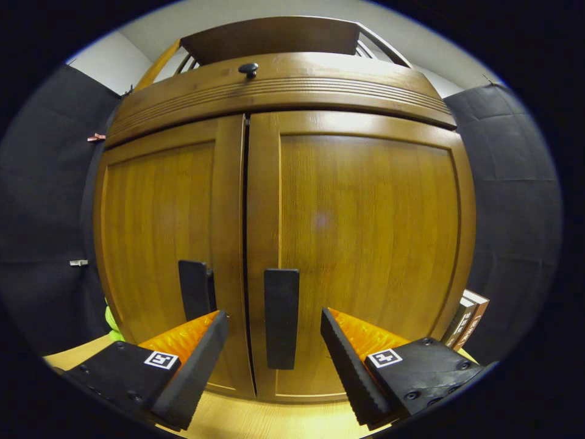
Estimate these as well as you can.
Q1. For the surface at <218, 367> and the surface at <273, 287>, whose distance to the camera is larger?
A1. Looks like the surface at <218, 367>.

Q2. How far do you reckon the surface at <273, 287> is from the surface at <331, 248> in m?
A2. Close to 0.068 metres.

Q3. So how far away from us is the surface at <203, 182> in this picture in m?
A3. Estimated at 0.190 metres.

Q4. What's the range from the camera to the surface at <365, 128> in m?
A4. 0.179 metres.

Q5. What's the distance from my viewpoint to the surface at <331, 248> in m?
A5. Looks like 0.184 metres.

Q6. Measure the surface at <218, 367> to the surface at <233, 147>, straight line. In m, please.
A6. roughly 0.339 metres

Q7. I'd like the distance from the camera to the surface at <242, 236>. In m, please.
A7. Approximately 0.190 metres.

